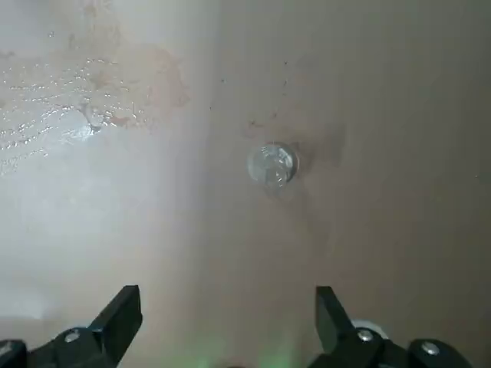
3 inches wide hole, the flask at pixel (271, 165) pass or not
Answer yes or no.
No.
